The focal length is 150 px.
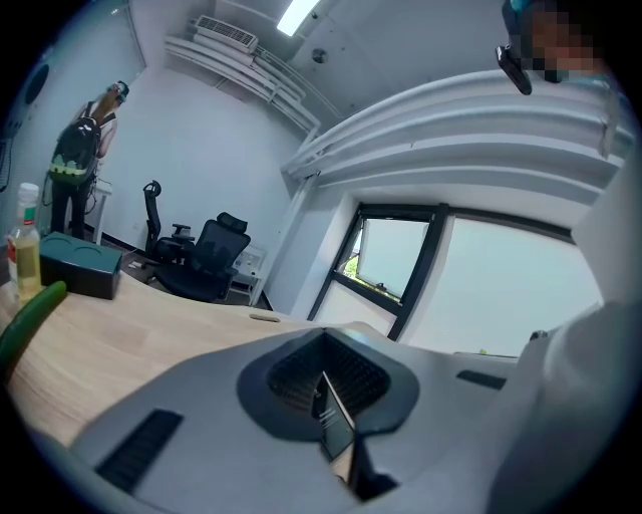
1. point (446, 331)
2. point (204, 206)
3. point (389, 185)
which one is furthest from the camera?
point (204, 206)

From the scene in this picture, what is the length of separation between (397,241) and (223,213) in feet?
5.892

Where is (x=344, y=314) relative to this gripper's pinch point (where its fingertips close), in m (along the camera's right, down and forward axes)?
(0.212, 0.518, 1.285)

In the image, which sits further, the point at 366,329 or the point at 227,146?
the point at 227,146

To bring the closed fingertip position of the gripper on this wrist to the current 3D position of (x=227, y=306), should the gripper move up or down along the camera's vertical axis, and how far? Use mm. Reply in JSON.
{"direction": "down", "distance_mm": 115}

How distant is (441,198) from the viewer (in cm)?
90.5

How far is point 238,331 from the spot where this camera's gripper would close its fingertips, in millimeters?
370

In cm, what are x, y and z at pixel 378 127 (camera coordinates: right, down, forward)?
(45.0, -101.2, 94.8)

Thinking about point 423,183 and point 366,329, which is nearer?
point 366,329

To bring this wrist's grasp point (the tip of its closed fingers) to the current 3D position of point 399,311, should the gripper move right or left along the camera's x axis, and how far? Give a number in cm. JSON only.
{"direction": "right", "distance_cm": 54.5}

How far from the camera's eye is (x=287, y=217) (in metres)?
1.909

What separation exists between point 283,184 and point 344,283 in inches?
67.46

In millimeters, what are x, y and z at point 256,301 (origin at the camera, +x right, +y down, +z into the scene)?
(-862, 609, 1861)

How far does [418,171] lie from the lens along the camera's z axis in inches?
37.02

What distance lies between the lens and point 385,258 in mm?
1479

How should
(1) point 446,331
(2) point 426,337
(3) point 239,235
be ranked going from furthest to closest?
(3) point 239,235 → (2) point 426,337 → (1) point 446,331

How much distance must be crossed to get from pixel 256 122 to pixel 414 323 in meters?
2.965

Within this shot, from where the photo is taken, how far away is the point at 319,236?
159.4cm

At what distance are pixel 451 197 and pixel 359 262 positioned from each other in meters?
1.148

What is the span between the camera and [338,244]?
1.625m

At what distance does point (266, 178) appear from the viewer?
77.82 inches

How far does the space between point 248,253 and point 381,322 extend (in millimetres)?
1704

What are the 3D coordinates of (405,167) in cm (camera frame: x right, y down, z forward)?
(68.0, -71.8, 103.5)

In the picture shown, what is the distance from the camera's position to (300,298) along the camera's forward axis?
1514 millimetres

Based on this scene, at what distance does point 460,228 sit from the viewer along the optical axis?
2.880ft

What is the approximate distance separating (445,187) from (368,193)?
2.329ft

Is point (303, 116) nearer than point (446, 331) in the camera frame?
No
